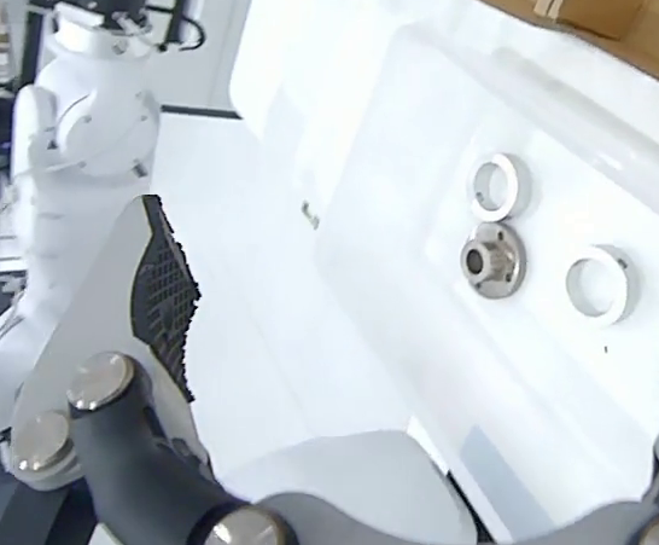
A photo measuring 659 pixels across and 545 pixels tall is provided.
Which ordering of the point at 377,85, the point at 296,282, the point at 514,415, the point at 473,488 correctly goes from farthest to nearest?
the point at 296,282
the point at 514,415
the point at 377,85
the point at 473,488

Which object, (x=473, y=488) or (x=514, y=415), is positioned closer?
(x=473, y=488)

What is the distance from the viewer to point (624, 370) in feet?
1.109

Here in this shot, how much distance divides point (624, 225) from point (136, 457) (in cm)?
31.7

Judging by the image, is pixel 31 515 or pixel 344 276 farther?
pixel 344 276

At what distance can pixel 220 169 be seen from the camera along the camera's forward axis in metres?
2.903

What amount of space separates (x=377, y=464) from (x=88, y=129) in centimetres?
37.9

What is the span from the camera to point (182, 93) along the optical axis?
1089mm

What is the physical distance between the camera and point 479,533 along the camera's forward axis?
21.39 inches

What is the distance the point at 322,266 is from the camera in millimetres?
439

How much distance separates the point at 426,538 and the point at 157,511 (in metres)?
0.483

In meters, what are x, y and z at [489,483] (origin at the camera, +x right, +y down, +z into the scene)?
(0.083, 0.115, 0.329)

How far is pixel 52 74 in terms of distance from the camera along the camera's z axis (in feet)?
1.714

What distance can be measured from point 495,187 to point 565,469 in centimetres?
19.7

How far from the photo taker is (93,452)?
8.3 centimetres

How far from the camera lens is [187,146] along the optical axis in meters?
3.255

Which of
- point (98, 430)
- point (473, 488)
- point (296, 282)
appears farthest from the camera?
point (296, 282)

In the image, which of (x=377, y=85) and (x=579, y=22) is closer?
(x=579, y=22)

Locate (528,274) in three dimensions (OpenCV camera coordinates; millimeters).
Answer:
(132, 4, 398)

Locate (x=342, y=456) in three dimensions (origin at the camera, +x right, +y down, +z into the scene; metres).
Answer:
(0.009, 0.159, 0.560)

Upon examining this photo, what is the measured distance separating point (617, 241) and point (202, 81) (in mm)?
925

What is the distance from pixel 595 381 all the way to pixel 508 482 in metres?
0.084

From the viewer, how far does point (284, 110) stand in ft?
2.425
